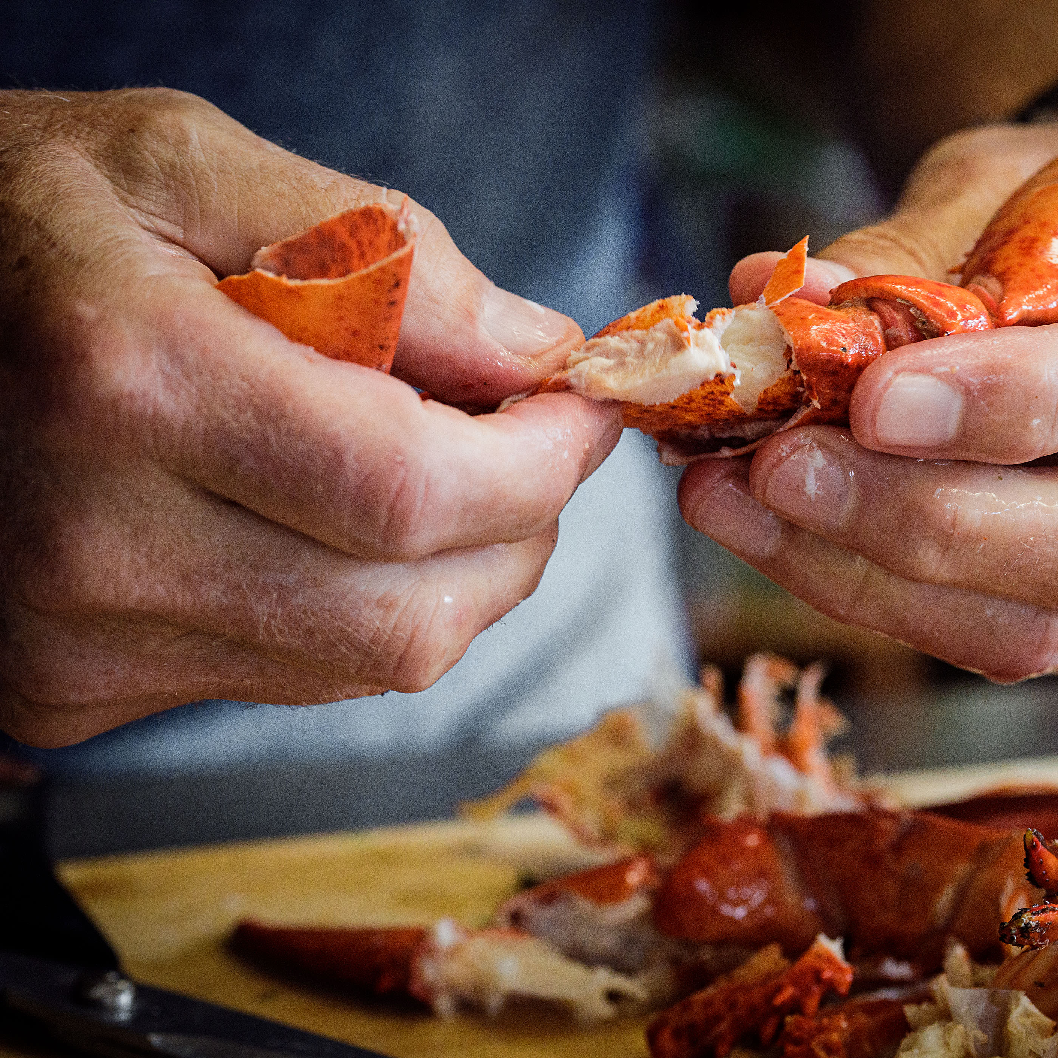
I want to know how far point [956, 630] is from the camera. [cm]
34.7
Which is closest to the camera between the lobster claw shell fragment at pixel [336, 284] and point [762, 362]?
lobster claw shell fragment at pixel [336, 284]
How far back from the lens is point [717, 489], in cm?
33.6
Can you tell if point [46, 435] is more than 50 centimeters away from the camera?
no
